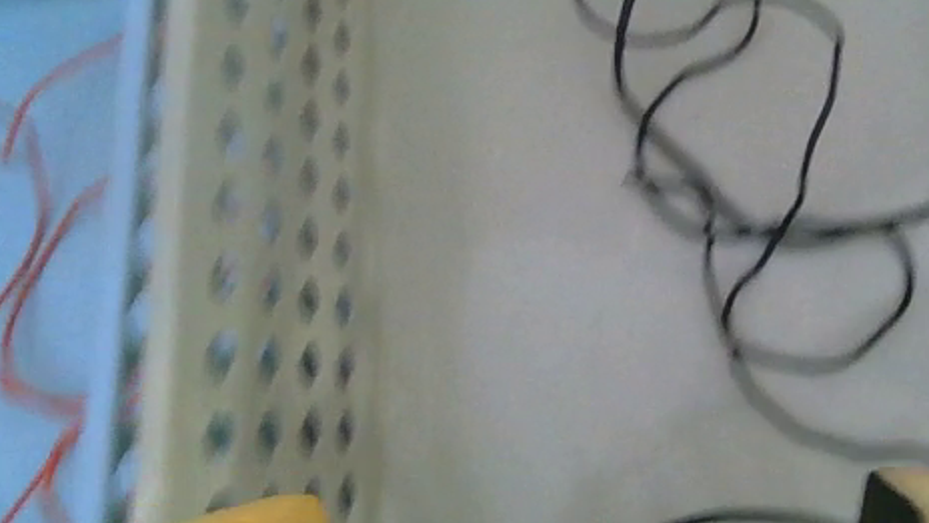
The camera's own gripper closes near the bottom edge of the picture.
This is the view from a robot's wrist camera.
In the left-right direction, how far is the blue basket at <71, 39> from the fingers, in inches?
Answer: left by 6.6
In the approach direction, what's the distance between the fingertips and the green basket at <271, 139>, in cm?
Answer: 9.5
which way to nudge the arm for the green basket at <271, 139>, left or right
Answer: left
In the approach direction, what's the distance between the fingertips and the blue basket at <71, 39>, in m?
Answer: 0.178
